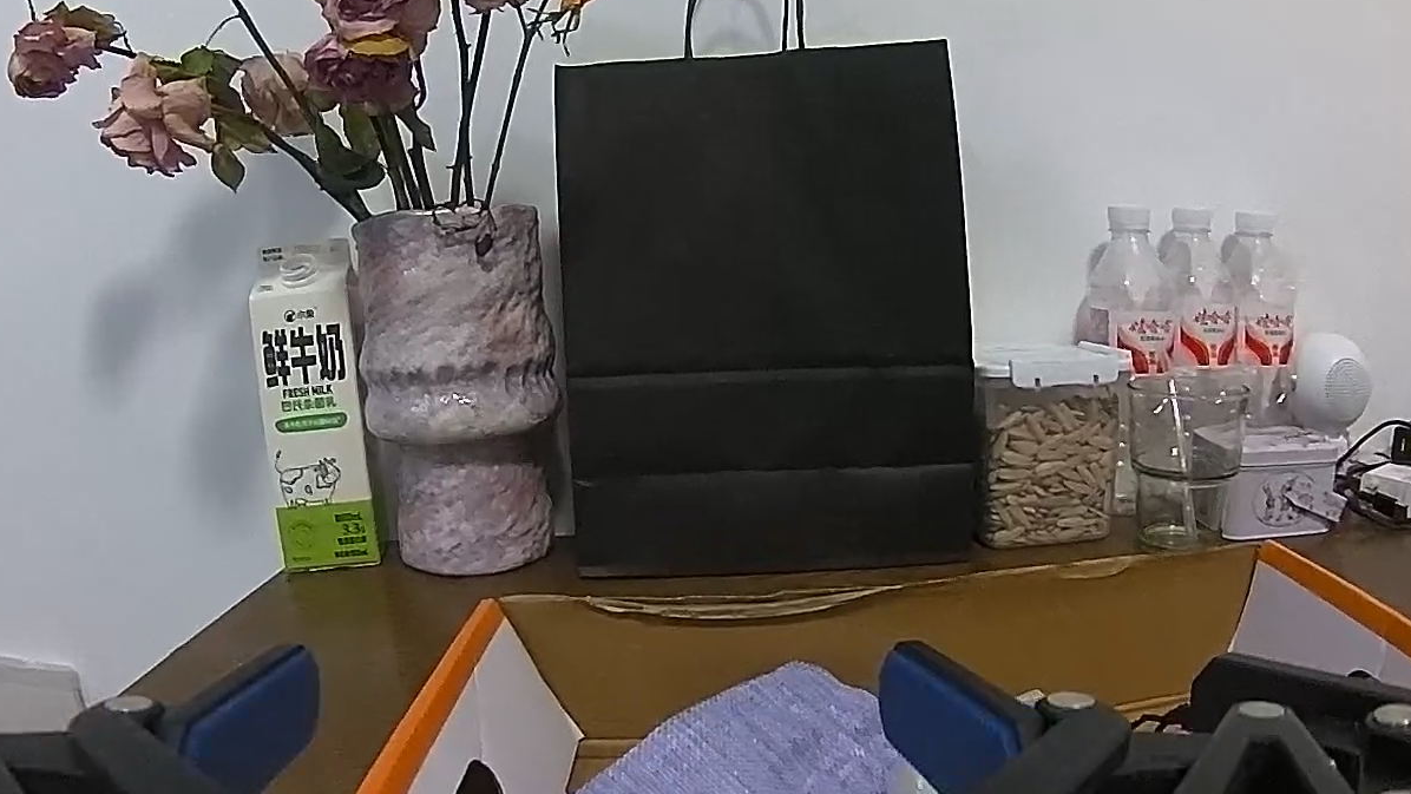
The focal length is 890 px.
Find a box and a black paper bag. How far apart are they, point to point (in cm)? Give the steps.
Box: pixel (302, 304), depth ≈ 58.9 cm
Black paper bag: pixel (761, 220), depth ≈ 52.7 cm
Gap across the image ≈ 31.0 cm
Depth gap = 58.9 - 52.7 = 6.2 cm
Total distance = √(gap across the image² + depth gap²) = √(31.0² + 6.2²) = 31.6 cm
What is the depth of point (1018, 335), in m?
0.62
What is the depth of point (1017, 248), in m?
0.60
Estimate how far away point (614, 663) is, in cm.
33.8
